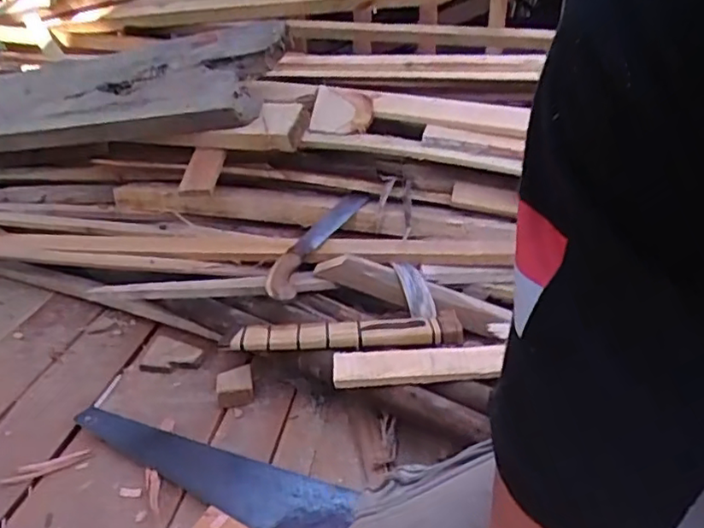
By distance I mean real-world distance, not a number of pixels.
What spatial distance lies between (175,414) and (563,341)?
2.391 ft

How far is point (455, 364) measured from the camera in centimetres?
79.3

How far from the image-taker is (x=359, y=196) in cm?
117.3

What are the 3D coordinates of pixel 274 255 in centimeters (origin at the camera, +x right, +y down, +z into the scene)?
(-13.1, -1.5, 104.5)

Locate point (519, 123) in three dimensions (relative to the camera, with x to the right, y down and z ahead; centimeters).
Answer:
(32.9, -27.5, 121.0)

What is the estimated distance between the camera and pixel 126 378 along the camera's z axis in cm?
95.4

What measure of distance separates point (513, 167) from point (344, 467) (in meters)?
0.612

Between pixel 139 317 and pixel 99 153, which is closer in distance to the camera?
pixel 139 317

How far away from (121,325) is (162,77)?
48.8 centimetres

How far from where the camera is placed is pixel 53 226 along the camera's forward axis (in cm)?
117.7

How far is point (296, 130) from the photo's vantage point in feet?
3.562

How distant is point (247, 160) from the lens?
1.179 meters

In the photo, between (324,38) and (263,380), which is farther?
(324,38)

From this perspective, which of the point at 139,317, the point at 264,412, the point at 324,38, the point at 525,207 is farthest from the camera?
the point at 324,38

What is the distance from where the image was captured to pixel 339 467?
792 mm

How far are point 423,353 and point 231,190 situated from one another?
0.591 metres

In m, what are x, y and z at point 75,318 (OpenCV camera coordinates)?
(-0.496, 0.097, 1.108)

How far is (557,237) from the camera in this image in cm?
24.6

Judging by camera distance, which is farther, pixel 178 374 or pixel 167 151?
pixel 167 151

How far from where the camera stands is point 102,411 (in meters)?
0.877

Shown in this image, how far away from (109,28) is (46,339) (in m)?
1.040

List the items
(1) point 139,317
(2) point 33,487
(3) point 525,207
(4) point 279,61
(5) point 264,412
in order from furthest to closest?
1. (4) point 279,61
2. (1) point 139,317
3. (5) point 264,412
4. (2) point 33,487
5. (3) point 525,207

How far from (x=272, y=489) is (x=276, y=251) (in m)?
0.429
